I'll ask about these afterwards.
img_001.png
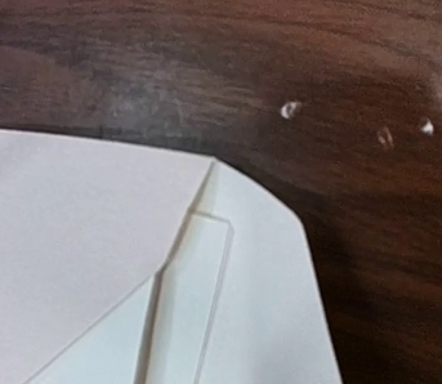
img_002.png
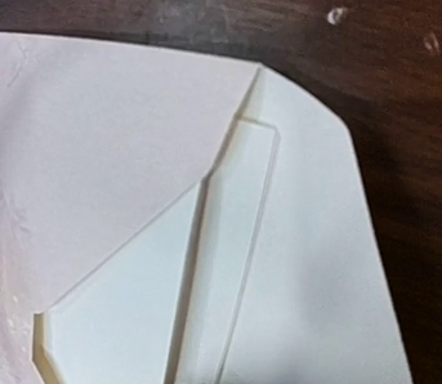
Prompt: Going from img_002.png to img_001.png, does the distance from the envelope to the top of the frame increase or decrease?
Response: Increase

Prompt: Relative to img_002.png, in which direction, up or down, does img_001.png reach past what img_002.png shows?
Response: Up

